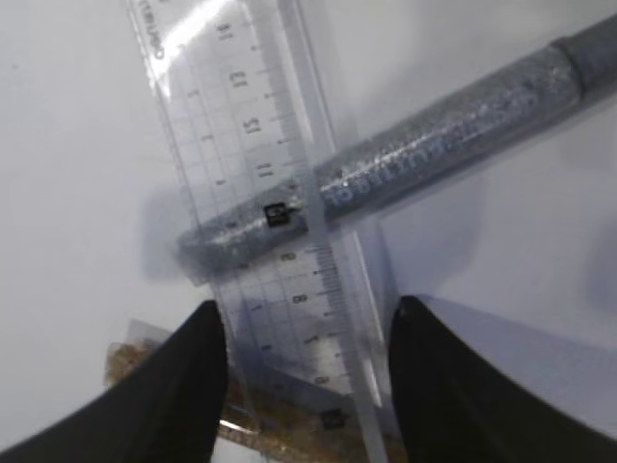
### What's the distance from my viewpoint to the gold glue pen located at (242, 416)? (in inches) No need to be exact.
approximately 5 in

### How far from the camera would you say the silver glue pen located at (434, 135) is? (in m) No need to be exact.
approximately 0.10 m

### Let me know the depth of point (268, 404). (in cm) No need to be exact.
approximately 12 cm

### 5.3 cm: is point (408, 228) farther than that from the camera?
yes

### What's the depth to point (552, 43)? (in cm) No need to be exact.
approximately 10 cm

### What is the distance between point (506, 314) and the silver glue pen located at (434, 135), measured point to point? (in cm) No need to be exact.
approximately 5 cm

